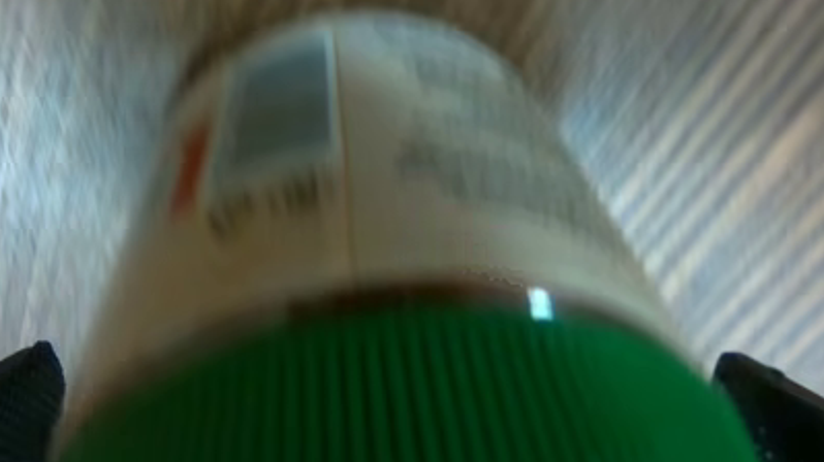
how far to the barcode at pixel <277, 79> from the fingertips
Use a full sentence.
The barcode at pixel <277, 79> is located 45 mm from the end effector's fingertips.
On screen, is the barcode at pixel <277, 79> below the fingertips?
No.
